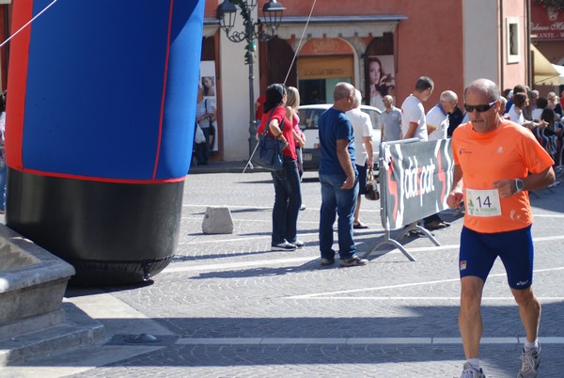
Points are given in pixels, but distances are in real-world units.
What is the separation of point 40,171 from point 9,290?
236 cm

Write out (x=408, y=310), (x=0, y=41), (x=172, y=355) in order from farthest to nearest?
(x=0, y=41) → (x=408, y=310) → (x=172, y=355)

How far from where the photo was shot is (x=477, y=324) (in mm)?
6480

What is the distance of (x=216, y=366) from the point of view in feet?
23.7

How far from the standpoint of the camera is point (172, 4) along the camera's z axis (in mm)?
9531

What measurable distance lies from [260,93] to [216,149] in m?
1.94

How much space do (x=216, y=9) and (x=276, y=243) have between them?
1877cm

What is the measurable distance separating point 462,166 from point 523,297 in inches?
33.2

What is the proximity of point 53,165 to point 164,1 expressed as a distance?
163 cm

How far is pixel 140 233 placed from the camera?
9.77 metres

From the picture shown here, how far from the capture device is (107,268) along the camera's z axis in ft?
32.1

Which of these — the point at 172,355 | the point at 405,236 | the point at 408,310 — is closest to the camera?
the point at 172,355

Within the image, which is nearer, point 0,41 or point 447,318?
point 447,318

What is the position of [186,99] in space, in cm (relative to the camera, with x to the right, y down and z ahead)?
(-82, -77, 991)

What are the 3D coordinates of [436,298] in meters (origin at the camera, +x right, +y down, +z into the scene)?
(1.26, 0.89, 9.44)

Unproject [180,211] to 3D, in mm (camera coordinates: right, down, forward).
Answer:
(-897, 194, 10203)

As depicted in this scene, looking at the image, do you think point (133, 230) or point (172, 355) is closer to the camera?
point (172, 355)

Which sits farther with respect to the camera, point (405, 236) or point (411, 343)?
point (405, 236)

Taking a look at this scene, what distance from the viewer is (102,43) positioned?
370 inches

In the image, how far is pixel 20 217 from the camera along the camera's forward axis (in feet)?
32.1

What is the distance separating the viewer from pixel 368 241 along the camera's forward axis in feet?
43.4

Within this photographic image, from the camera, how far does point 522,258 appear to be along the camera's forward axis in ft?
21.7

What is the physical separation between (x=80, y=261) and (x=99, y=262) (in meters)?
0.16
